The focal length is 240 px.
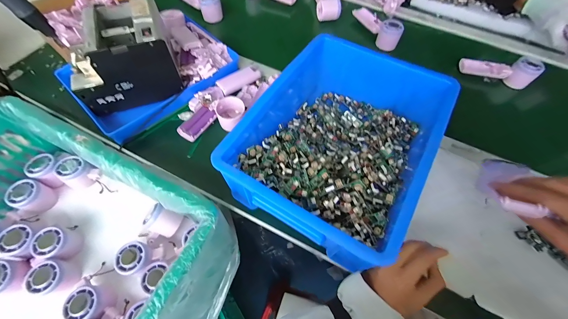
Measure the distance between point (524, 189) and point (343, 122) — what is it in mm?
278

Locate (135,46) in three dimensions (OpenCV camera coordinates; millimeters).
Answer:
(-246, -188, 405)

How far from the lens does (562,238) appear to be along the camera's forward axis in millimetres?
272

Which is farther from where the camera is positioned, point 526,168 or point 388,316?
point 526,168

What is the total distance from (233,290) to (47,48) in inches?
37.55

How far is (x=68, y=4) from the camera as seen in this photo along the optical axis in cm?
60.3

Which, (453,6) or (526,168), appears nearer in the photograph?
(526,168)

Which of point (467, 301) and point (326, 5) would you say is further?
point (326, 5)

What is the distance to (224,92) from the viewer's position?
21.12 inches

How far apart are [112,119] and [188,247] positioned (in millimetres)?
342

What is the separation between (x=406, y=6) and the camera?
0.76 meters

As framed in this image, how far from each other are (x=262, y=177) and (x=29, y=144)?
1.662 feet

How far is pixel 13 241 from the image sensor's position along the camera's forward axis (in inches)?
17.14

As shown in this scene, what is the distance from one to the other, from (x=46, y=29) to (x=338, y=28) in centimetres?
68.1

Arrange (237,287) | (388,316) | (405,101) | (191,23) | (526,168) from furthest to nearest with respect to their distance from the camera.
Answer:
(237,287), (191,23), (405,101), (526,168), (388,316)

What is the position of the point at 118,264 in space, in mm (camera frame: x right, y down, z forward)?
(-286, 182, 421)

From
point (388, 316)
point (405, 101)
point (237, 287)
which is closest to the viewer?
point (388, 316)

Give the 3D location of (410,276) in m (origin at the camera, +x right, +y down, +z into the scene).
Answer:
(0.163, 0.151, 0.314)

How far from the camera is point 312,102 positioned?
53.4 cm

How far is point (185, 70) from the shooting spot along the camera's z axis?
51.4cm

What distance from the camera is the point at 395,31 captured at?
61.4cm

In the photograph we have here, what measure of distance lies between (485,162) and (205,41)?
60.8 cm

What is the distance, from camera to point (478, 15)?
69.4cm
